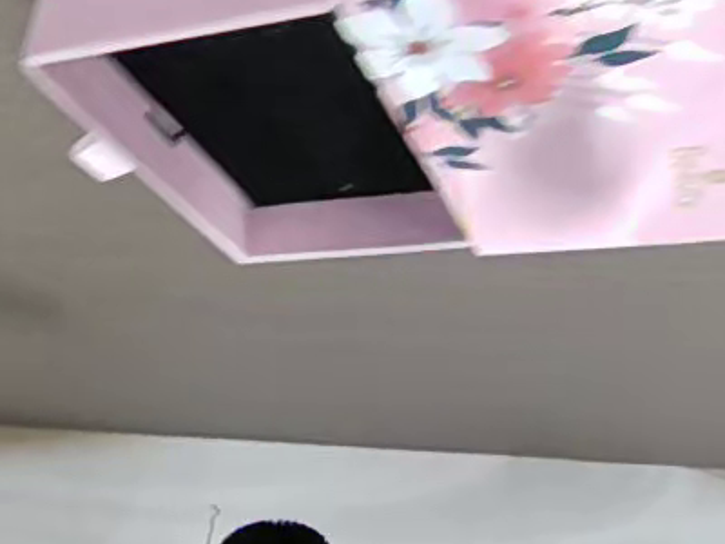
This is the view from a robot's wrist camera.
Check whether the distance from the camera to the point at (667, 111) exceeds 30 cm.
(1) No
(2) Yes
1
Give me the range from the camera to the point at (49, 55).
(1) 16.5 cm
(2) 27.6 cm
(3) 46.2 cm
1
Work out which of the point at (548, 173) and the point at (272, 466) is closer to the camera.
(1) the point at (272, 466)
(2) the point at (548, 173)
2
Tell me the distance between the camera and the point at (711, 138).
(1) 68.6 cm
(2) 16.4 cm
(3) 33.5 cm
2
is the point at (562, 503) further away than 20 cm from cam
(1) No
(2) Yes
2
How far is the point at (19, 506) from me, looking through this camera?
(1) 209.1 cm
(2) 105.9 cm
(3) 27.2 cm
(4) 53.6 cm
4
